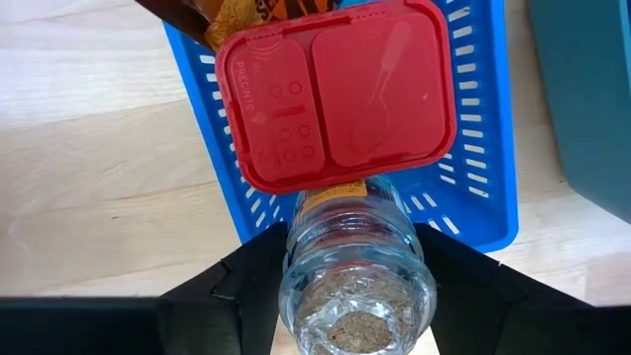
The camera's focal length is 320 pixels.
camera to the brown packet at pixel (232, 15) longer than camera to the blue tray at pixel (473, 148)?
no
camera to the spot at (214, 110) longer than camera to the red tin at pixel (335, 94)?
yes
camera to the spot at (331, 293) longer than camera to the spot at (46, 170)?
no
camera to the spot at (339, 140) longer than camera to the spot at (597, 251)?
no
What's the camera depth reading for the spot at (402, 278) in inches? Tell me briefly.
Depth: 2.8 inches.
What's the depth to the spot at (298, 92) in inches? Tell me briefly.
Roughly 3.3 inches.
